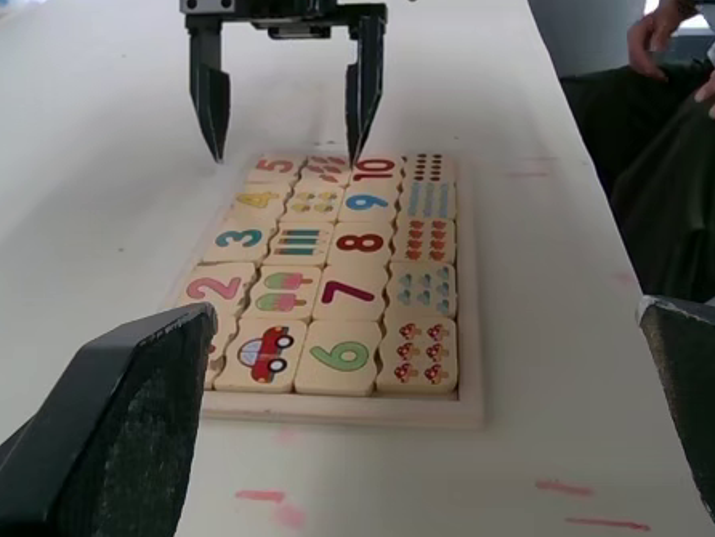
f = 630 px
Q: Find the distance between point x=566, y=446 and the camera. (in cm) Just the number.
A: 19.9
Q: Work out how far point x=517, y=314 is from the camera's viewpoint. (in cm) Just the number.
A: 25.1
Q: Point x=391, y=311 is how far from the camera in cm? Just the number.
A: 25.0
Q: Of point x=507, y=335 and point x=650, y=74, which sits deeper in the scene?
A: point x=650, y=74
Q: If you stretched a string from point x=258, y=218 straight to point x=34, y=260, how long would it be in cm? Just the number.
A: 10.5
Q: Checking: how far is point x=258, y=218 from my camera right now in cm? Just the number.
A: 31.0
Q: is point x=34, y=260 closer than 55 cm to the camera
Yes or no?
A: yes
